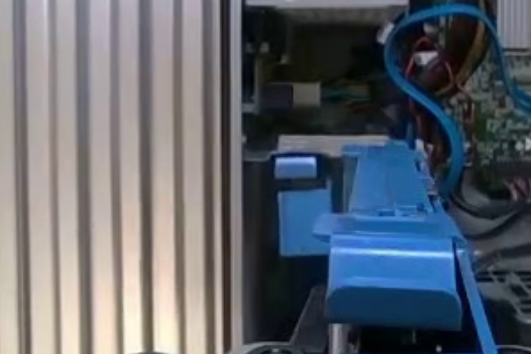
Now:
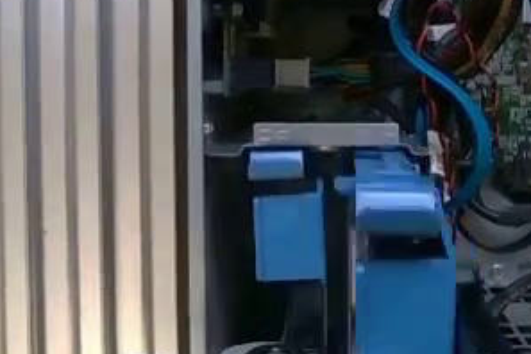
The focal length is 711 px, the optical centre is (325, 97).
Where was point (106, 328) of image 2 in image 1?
[144, 304]
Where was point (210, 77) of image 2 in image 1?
[244, 100]
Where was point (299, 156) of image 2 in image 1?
[313, 160]
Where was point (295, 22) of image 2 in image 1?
[306, 47]
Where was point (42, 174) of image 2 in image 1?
[91, 174]
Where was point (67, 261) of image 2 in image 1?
[111, 248]
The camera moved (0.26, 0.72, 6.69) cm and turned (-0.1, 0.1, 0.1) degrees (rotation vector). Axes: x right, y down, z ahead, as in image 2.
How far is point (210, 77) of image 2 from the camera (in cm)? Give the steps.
In image 1: (244, 100)
Lens distortion: small
Corrected for the turn = (244, 100) rotated by (0.1, -0.1, -0.1) degrees = (243, 99)
Parallax in x = 243 - 210 = 33 px
Pixels from centre = 243 - 325 = -82 px
Depth = (focal length × move right - pixels from centre × move ahead) / parallax = (711 × 0.26 - (-82) × 6.69) / 33 = (184.86 - (-548.58)) / 33 = 733.44 / 33 = 22.2 cm
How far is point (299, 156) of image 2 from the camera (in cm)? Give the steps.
In image 1: (313, 160)
Lens distortion: small
Corrected for the turn = (313, 160) rotated by (0.1, -0.1, -0.1) degrees = (312, 159)
Parallax in x = 312 - 299 = 13 px
Pixels from centre = 312 - 325 = -13 px
Depth = (focal length × move right - pixels from centre × move ahead) / parallax = (711 × 0.26 - (-13) × 6.69) / 13 = (184.86 - (-86.97)) / 13 = 271.83 / 13 = 20.9 cm
